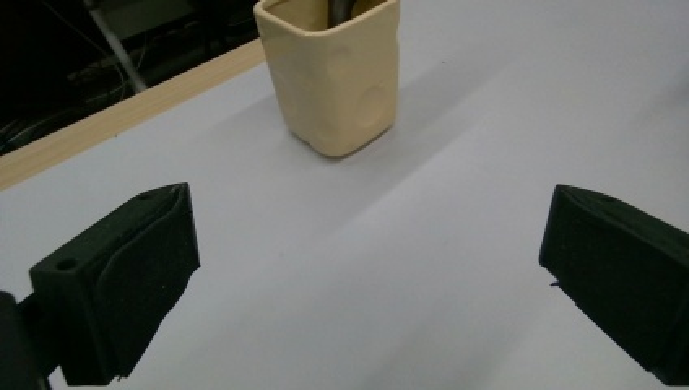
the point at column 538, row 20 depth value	0.413m.
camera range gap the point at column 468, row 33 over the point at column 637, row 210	0.331m.
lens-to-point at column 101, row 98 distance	1.598m.
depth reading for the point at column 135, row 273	0.069m.
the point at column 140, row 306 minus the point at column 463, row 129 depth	-0.236m.
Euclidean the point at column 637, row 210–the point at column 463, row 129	0.241m.
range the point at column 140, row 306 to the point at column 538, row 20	0.493m.
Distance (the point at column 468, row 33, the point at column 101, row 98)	1.748m.
